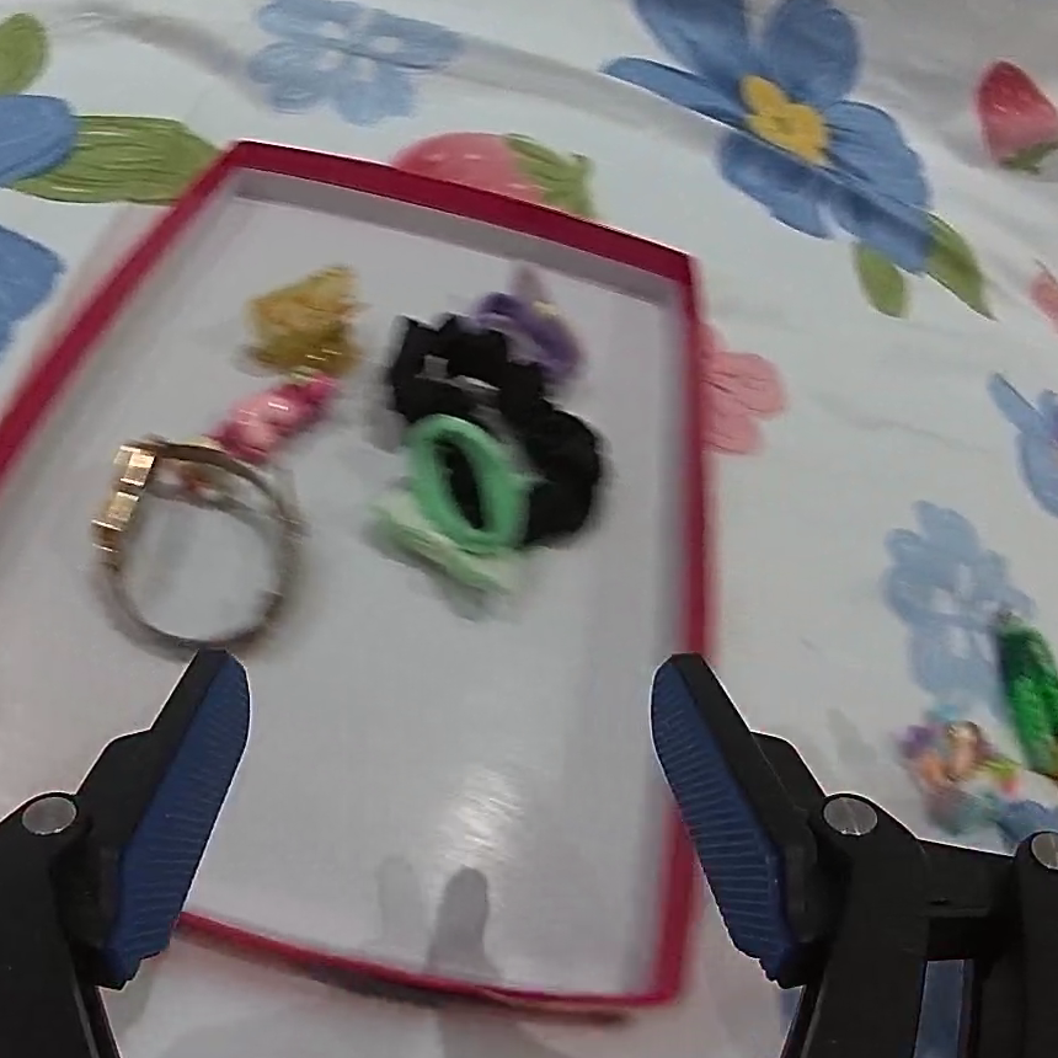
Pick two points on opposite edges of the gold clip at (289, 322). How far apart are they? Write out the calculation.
Real span ≈ 3.8 cm
Edges: (246, 322), (354, 322)
Apparent span = 354 - 246 = 108 px
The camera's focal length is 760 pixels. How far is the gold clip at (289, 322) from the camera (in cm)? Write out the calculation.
Depth = focal length * real span / apparent span = 760 * 3.8 / 108 = 26.7 cm
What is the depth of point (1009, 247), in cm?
49.8
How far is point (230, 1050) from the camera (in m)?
0.12
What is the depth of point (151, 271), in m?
0.27
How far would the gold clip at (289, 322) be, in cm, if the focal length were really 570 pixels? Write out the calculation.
Depth = focal length * real span / apparent span = 570 * 3.8 / 108 = 20.1 cm
